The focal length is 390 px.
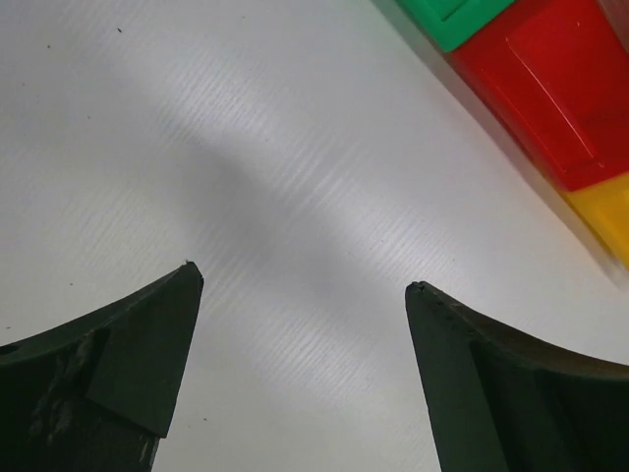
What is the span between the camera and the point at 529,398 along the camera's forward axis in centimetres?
6.4

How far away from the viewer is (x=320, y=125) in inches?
9.16

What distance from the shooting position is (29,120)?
7.87 inches

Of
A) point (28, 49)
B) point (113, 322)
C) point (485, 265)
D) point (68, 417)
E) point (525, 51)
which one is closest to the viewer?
point (68, 417)

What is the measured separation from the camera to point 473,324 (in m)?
0.095

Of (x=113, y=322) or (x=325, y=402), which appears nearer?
(x=113, y=322)

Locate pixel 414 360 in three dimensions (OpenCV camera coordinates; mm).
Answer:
(72, 89, 284)

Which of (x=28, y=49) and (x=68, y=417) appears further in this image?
(x=28, y=49)

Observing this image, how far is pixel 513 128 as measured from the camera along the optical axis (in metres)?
0.239

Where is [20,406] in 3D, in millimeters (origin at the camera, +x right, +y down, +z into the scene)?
(-48, 27, 62)

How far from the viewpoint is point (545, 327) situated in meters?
0.305

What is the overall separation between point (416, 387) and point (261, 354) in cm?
12.2

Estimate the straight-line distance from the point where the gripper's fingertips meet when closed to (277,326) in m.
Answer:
0.115

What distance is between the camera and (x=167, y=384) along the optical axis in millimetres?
122

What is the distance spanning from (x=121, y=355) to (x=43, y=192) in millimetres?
163

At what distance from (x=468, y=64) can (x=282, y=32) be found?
106 mm

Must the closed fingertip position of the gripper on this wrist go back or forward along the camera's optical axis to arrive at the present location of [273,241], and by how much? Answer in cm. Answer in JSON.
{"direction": "forward", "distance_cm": 9.3}

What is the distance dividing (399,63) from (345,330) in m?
0.177

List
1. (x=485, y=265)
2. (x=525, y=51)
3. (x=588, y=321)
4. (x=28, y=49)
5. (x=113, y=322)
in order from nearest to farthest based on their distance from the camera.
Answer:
(x=113, y=322)
(x=28, y=49)
(x=525, y=51)
(x=485, y=265)
(x=588, y=321)

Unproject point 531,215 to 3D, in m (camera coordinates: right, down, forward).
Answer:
(0.156, -0.018, 0.279)

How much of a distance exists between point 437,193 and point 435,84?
0.228 ft

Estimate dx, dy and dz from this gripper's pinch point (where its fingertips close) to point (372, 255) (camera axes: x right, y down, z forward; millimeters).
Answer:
(44, -9, 110)

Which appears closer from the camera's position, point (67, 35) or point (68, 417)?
point (68, 417)

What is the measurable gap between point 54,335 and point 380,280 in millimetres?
203

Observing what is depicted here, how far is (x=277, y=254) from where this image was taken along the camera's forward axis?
0.803 feet

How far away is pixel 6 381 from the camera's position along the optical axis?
5.9cm

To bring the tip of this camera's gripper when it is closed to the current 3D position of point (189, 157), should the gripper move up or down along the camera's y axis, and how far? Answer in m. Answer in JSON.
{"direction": "up", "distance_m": 0.066}
